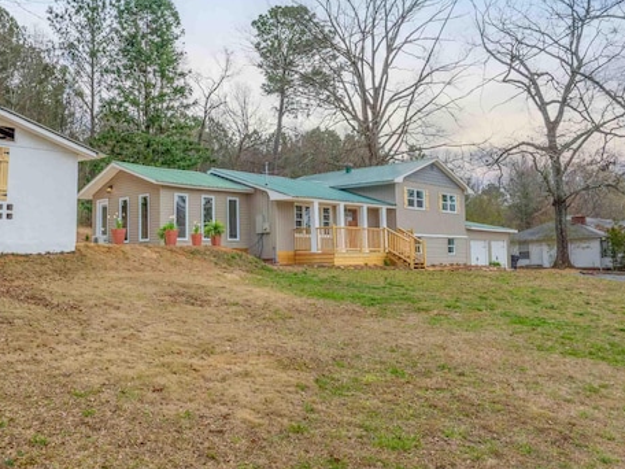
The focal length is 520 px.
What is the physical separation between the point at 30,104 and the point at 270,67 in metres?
13.9

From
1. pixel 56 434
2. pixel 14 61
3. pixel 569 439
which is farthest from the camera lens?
pixel 14 61

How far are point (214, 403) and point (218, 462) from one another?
94cm

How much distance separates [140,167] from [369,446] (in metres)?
15.7

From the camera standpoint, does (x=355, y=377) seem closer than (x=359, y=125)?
Yes

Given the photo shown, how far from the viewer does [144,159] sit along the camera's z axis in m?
25.7

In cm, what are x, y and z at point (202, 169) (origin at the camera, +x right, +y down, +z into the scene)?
(-697, -411, 3234)

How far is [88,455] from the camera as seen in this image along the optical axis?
3.25 m

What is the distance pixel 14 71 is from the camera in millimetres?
23708

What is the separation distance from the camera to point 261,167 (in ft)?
111

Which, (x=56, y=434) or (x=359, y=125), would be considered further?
(x=359, y=125)

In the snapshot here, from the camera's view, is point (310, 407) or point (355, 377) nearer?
point (310, 407)

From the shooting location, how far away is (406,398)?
4878mm

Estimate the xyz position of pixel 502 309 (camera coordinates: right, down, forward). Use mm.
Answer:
(3576, 1404, 10298)

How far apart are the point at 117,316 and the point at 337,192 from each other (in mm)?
15582

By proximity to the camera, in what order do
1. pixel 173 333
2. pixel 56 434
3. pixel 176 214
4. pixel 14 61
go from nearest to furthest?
1. pixel 56 434
2. pixel 173 333
3. pixel 176 214
4. pixel 14 61

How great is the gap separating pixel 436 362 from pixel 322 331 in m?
1.79

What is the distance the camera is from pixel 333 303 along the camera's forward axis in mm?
9778

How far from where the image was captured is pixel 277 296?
9960mm

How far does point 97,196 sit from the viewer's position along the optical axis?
19673mm

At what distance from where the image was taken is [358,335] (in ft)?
23.8

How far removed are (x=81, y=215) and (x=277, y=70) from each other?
14.5m

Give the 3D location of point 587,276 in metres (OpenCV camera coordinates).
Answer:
(9.89, 1.48, 19.84)
